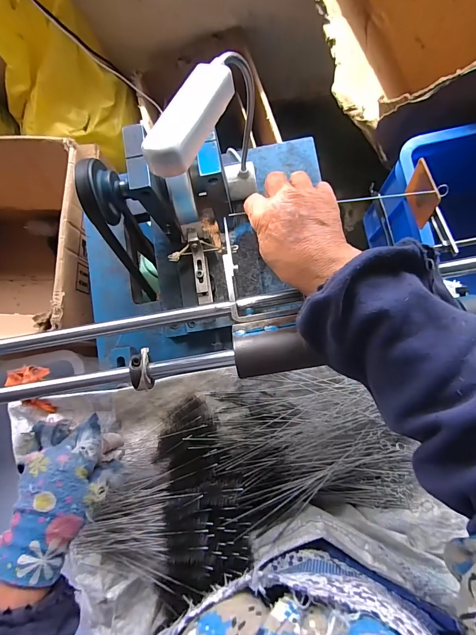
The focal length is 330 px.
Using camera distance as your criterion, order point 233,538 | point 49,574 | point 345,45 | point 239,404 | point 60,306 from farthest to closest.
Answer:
point 345,45 > point 60,306 > point 239,404 > point 233,538 > point 49,574

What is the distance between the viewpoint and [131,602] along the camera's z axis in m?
0.37

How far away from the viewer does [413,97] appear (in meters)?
0.53

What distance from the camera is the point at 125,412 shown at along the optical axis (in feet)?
1.34

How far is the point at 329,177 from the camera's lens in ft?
3.78

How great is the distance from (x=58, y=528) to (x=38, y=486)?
3.9cm

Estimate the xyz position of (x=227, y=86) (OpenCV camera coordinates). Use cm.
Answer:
(-0.7, -14.6, 21.1)

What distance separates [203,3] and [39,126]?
513 millimetres

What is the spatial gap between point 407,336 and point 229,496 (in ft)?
0.79

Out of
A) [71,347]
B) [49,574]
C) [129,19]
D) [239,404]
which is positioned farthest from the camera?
[129,19]

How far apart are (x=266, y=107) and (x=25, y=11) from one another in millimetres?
532

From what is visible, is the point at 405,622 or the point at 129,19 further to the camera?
the point at 129,19

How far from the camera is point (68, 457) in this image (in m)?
0.30

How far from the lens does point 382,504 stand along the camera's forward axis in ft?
1.21

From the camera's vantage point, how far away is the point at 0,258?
2.607ft

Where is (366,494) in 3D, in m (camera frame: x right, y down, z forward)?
(0.144, 0.198, 0.375)

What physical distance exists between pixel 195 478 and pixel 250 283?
226 millimetres

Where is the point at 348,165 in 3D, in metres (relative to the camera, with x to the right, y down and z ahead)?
(0.353, -0.486, 1.067)

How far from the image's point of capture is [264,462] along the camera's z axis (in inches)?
14.41

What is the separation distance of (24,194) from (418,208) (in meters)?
0.65

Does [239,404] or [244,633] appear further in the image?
[239,404]

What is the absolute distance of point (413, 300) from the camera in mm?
230

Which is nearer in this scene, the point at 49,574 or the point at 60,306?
the point at 49,574
